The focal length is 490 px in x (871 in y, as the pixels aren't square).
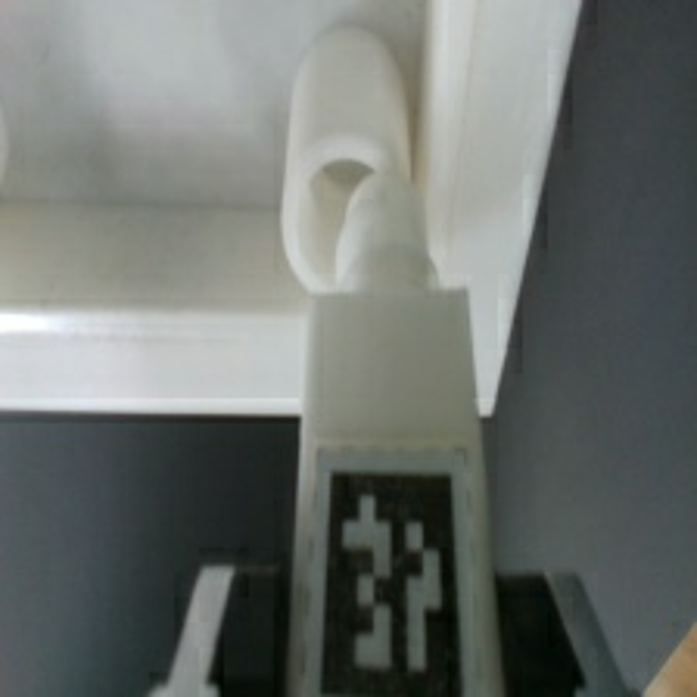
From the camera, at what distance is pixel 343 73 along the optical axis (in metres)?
0.12

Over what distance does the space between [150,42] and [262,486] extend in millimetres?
130

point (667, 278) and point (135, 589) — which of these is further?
point (135, 589)

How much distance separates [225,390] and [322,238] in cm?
4.4

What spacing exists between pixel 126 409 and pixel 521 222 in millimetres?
123

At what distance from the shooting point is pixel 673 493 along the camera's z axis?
0.23 m

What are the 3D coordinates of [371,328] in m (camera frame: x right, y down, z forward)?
(0.003, -0.001, 0.082)

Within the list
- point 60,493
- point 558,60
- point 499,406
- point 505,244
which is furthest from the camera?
point 60,493

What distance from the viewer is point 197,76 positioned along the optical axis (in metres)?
0.14

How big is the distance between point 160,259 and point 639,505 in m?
0.22

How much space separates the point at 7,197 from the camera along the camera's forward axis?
153 mm

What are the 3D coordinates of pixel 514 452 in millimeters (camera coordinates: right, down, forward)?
(71, 27, 216)

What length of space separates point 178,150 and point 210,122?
0.01 m

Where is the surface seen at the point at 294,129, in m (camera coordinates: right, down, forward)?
(-0.015, -0.031, 0.125)

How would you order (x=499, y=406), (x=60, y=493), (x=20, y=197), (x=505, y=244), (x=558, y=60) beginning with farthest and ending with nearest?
(x=60, y=493), (x=499, y=406), (x=20, y=197), (x=505, y=244), (x=558, y=60)

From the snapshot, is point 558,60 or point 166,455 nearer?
point 558,60

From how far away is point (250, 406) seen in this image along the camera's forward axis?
0.16 metres

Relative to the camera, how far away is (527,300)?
0.17 meters

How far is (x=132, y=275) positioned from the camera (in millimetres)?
144

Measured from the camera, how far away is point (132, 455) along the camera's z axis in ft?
0.72

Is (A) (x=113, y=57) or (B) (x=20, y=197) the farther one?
(B) (x=20, y=197)

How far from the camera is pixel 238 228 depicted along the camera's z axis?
15.2cm
